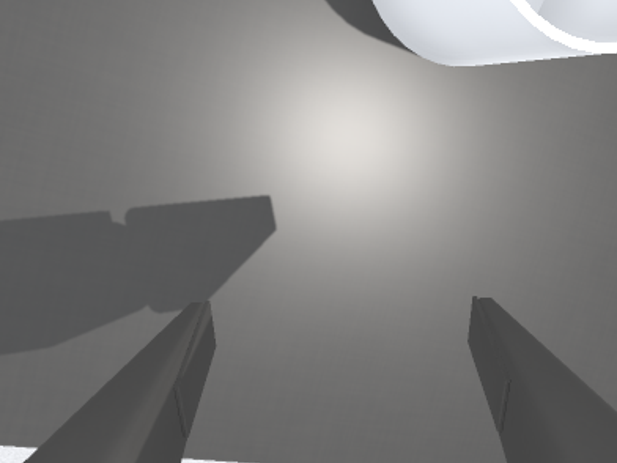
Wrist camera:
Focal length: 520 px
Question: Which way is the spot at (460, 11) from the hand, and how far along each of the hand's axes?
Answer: 3.9 centimetres to the right, 6.6 centimetres up and 6.8 centimetres forward, relative to the hand.

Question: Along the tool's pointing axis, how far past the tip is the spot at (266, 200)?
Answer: 8.8 centimetres ahead.

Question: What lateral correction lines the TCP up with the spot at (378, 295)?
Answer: 1.7 centimetres to the right.

